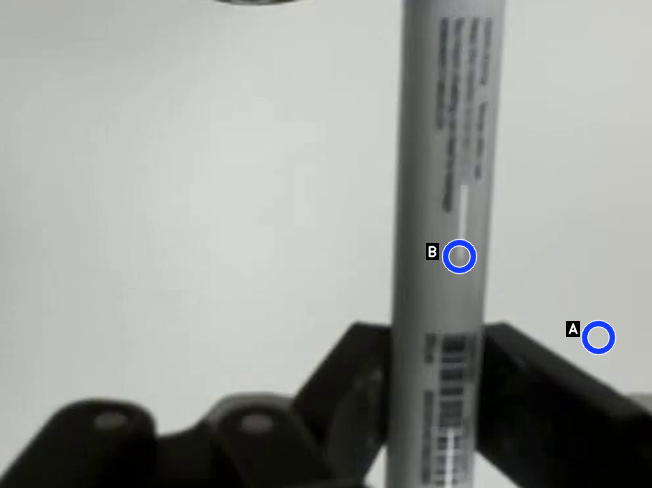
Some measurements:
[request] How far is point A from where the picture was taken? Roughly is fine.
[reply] ~586 mm
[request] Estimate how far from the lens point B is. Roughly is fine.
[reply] ~149 mm
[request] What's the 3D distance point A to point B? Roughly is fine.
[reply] ~463 mm
